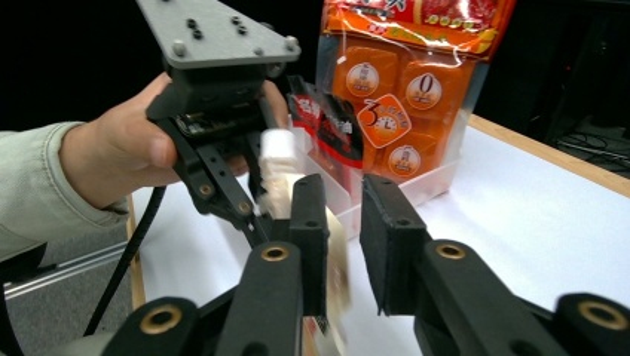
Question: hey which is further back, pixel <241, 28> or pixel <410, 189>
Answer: Pixel <410, 189>, it's more distant.

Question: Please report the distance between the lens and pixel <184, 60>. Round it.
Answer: That's 0.15 m.

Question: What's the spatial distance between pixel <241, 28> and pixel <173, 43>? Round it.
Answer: About 0.04 m.

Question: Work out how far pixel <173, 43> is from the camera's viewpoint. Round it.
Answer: Maybe 0.15 m.

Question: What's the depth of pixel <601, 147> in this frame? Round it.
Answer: It's 1.63 m away.

